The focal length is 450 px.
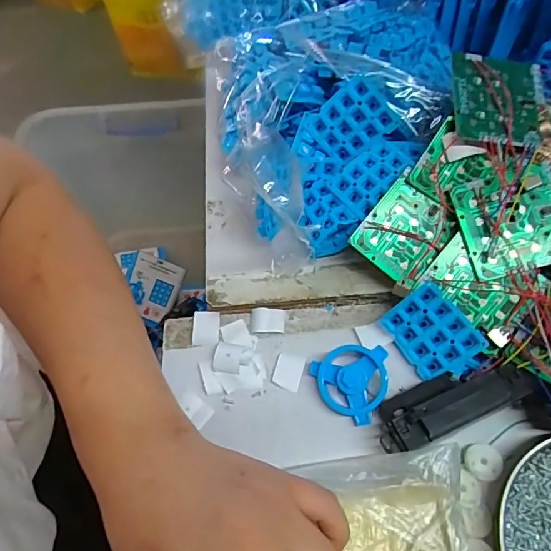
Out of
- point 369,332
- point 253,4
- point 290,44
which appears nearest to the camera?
point 369,332

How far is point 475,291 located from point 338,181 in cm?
13.2

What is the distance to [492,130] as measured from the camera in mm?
324

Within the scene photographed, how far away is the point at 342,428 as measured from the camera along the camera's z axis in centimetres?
31.1

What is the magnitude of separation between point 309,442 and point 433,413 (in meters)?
0.087

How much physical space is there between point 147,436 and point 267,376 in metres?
0.115

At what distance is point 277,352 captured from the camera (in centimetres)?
33.7

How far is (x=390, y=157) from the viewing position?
0.349m

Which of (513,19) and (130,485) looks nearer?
(130,485)

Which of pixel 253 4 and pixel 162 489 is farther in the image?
pixel 253 4

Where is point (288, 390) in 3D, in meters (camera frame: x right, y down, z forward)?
(0.009, 0.084, 0.324)

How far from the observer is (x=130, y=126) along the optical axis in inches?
39.92

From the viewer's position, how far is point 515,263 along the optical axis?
0.314 m

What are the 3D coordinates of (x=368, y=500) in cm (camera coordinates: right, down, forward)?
(5.4, 13.1, 25.7)

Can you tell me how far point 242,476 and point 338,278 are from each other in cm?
18.0

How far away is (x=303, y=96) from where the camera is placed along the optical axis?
38.7 centimetres

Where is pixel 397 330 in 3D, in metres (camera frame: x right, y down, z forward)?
(0.091, 0.041, 0.331)

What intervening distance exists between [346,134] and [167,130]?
78.8 centimetres

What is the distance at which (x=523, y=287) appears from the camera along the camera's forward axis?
1.020 ft

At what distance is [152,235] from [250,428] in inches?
40.83

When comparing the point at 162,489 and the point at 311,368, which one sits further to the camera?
the point at 311,368

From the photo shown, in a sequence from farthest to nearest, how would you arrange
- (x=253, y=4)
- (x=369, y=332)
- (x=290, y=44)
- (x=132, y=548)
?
(x=253, y=4) > (x=290, y=44) > (x=369, y=332) > (x=132, y=548)

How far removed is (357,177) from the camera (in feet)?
1.141
